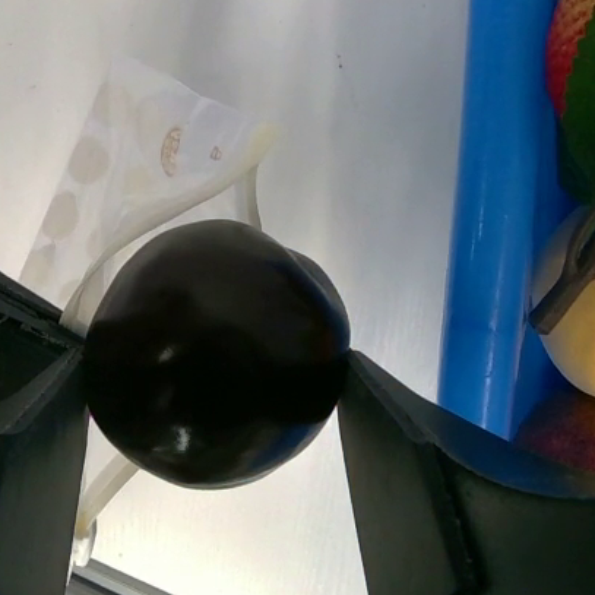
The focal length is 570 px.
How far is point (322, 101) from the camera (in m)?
0.273
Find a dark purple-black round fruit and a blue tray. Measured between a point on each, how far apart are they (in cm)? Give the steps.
Dark purple-black round fruit: pixel (212, 360), depth ≈ 12.0 cm
Blue tray: pixel (496, 374), depth ≈ 14.3 cm
Offset in the image plane ≈ 7.1 cm
Depth offset = 14.3 - 12.0 = 2.3 cm
Distance = sqrt(offset in the image plane^2 + depth offset^2) = sqrt(7.1^2 + 2.3^2) = 7.5 cm
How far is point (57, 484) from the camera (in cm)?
11.2
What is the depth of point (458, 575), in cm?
7.2
